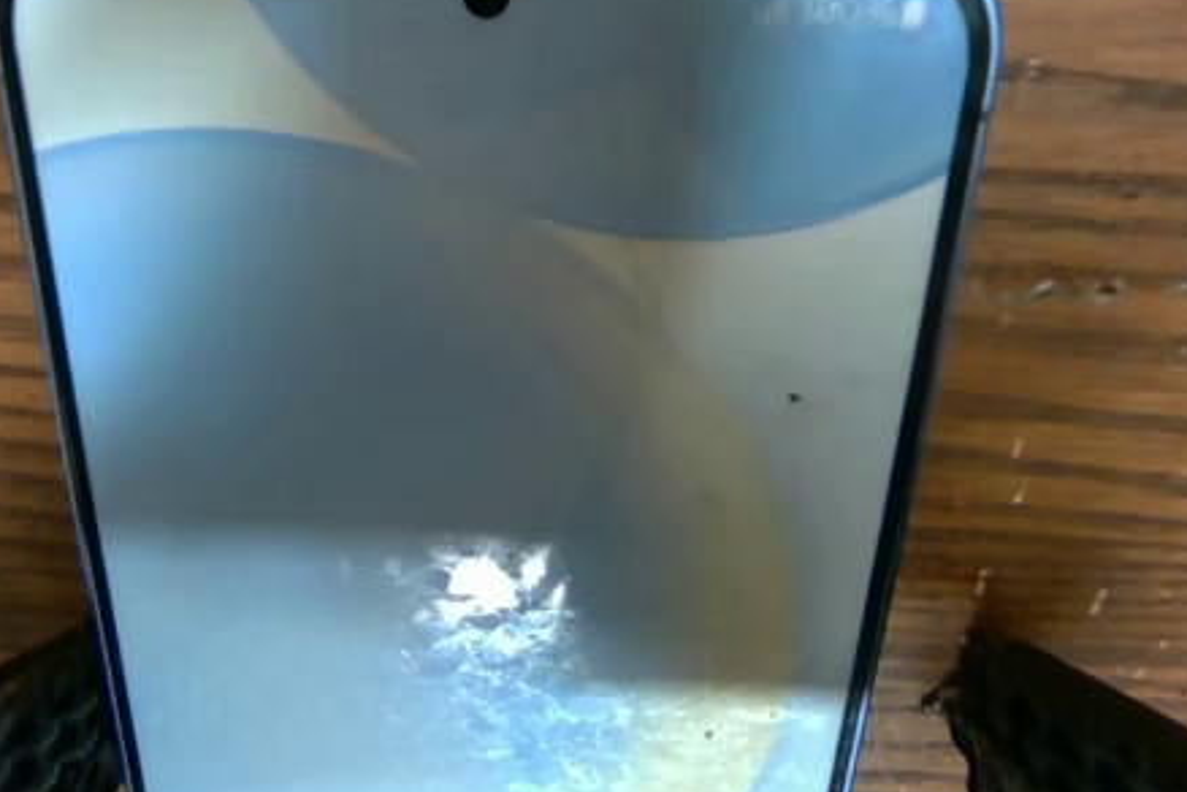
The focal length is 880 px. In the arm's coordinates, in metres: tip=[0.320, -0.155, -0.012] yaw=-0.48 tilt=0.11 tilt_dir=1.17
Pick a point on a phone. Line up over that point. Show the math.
Phone: pixel (494, 185)
Where the gripper would land: (546, 673)
Error right in the image ≈ -0.004 m
Error up in the image ≈ 0.053 m
Image right, in the arm's axes = (cos(yaw), sin(yaw)) = (cos(-0.48), sin(-0.48)) = (0.887, -0.462)
Image up, in the arm's axes = (-sin(yaw), cos(yaw)) = (0.462, 0.887)
Move = error right · image right + error up · image up = -0.004 · (0.887, -0.462) + 0.053 · (0.462, 0.887) = (0.021, 0.049) m
Target = tip + move = (0.320, -0.155) + (0.021, 0.049) = (0.341, -0.106) m
Length of the move = √(0.021² + 0.049²) = 0.053 m
Already lined up (within 0.02 m)? 0.053 ≥ 0.02, so no
